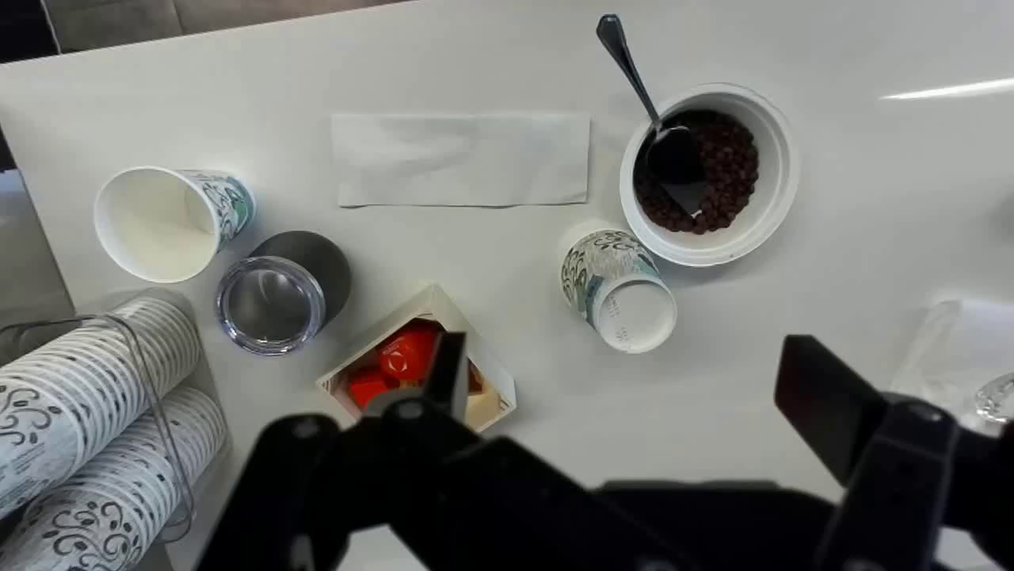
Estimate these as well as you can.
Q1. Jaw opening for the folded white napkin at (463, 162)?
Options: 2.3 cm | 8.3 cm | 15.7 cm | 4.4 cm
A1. 8.3 cm

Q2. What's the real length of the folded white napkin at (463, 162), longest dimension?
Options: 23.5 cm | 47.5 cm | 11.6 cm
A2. 23.5 cm

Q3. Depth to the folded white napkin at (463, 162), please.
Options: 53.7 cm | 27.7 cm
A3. 53.7 cm

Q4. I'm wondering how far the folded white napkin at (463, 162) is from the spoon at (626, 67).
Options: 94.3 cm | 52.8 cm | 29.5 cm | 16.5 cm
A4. 16.5 cm

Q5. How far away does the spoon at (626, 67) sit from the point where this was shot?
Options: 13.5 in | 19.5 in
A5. 19.5 in

